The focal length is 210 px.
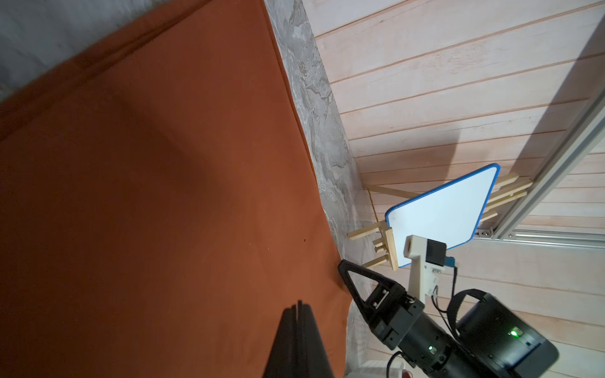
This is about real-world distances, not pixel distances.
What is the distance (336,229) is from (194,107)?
30.1cm

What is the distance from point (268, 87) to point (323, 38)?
0.176 m

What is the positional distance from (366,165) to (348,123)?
0.473 feet

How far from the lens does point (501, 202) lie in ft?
1.569

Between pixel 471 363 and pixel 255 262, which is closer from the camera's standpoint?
pixel 255 262

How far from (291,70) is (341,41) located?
4.86 inches

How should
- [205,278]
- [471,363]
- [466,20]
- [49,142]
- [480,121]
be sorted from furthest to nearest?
[480,121], [466,20], [471,363], [205,278], [49,142]

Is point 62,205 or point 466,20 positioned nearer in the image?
point 62,205

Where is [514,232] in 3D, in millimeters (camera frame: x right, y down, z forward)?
(640, 125, 661)

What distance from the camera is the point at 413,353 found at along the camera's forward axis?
25.0cm

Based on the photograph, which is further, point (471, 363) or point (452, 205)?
point (452, 205)

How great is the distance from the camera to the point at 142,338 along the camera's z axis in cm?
10.3

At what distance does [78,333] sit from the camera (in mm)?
83

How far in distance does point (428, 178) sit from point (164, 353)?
611 mm

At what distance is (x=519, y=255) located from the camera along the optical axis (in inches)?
25.88

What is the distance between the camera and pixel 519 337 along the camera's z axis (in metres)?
0.213

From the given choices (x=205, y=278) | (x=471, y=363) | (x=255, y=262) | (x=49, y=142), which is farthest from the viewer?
(x=471, y=363)

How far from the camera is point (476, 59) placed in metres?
0.313

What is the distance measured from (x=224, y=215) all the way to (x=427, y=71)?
36.2 cm

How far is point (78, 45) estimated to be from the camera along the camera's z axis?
8.5 centimetres

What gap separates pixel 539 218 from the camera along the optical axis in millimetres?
600

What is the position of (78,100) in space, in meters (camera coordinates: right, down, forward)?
(-0.091, -0.034, 0.084)

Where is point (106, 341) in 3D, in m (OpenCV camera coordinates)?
(-0.087, 0.063, 0.091)
